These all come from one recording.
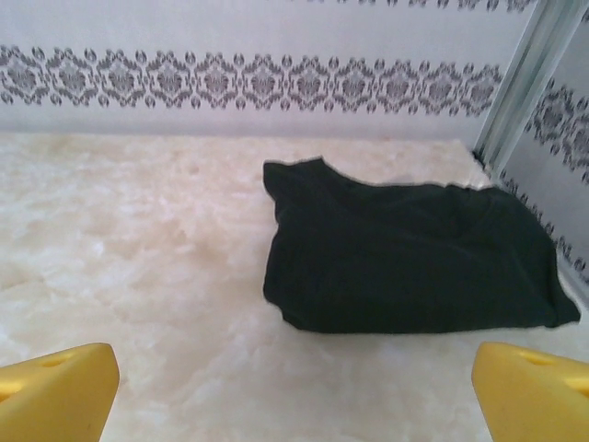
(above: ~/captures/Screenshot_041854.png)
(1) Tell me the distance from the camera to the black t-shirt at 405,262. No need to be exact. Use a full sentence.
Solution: Seen from the camera, the black t-shirt at 405,262 lies at a depth of 27 cm.
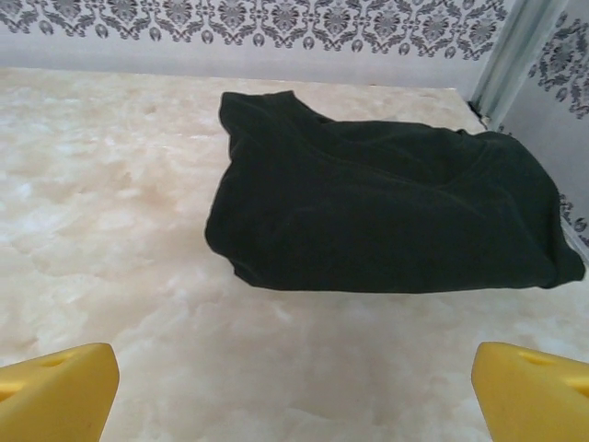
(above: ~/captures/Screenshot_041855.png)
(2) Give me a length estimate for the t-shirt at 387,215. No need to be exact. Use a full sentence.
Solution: The estimated length of the t-shirt at 387,215 is 22 cm.
